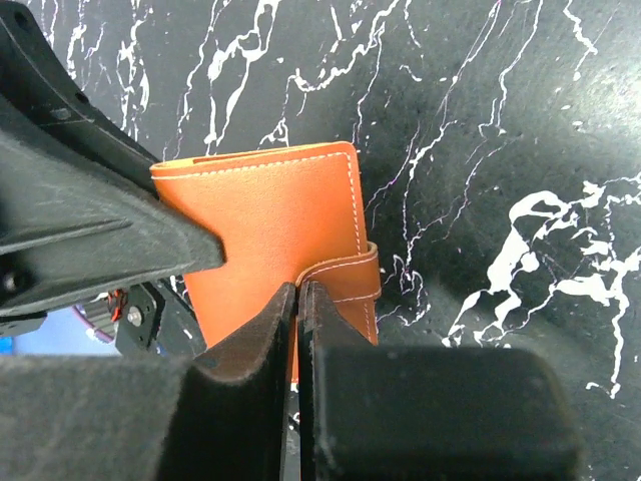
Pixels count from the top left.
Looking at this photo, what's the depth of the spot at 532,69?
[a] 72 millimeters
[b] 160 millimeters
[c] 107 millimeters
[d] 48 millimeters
[b] 160 millimeters
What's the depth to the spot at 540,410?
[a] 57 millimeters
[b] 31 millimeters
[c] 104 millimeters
[b] 31 millimeters
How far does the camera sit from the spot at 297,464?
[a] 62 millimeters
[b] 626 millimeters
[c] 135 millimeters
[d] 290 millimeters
[d] 290 millimeters
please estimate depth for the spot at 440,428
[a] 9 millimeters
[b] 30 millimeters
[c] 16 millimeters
[b] 30 millimeters
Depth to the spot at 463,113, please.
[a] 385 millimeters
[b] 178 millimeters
[b] 178 millimeters
